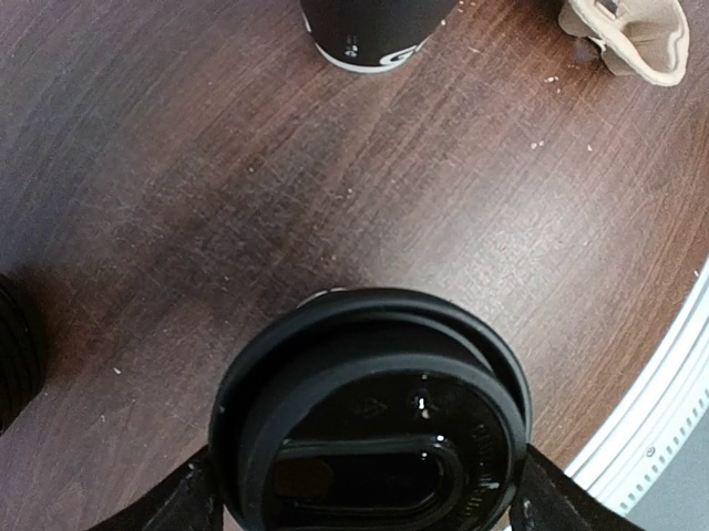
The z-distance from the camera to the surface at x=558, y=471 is 73 millimeters.
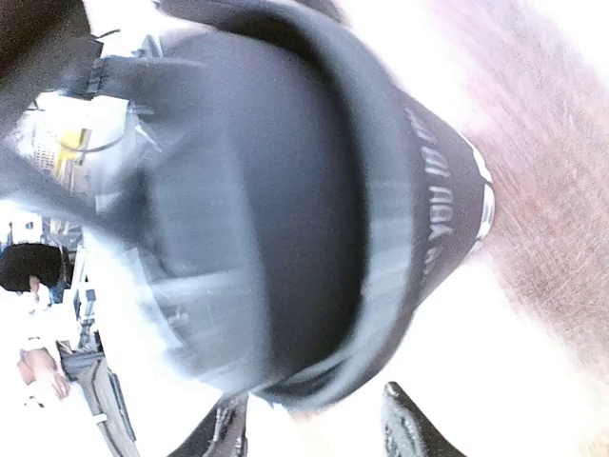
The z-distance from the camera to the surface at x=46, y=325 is 712 millimeters.
